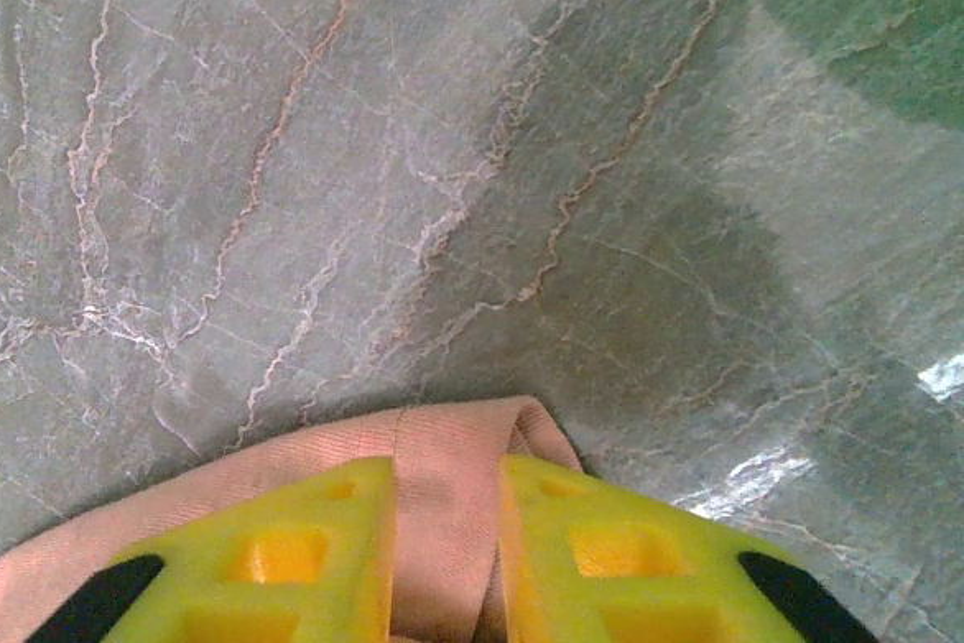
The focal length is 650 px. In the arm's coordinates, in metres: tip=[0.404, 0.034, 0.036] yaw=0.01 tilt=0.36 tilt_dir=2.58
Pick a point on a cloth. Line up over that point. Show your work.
Cloth: pixel (226, 471)
Where the gripper would land: (467, 443)
Offset right in the image ~ -0.049 m
Offset up in the image ~ -0.017 m
Image right, in the arm's axes = (cos(yaw), sin(yaw)) = (cos(0.01), sin(0.01)) = (1.000, 0.010)
Image up, in the arm's axes = (-sin(yaw), cos(yaw)) = (-0.010, 1.000)
Move = offset right * image right + offset up * image up = -0.049 * (1.000, 0.010) + (-0.017) * (-0.010, 1.000) = (-0.049, -0.017) m
Goal = tip + move = (0.404, 0.034) + (-0.049, -0.017) = (0.355, 0.017) m
Length of the move = sqrt((-0.049)**2 + (-0.017)**2) = 0.052 m
Lined up before moving (within 0.02 m)? 0.052 >= 0.02, so no
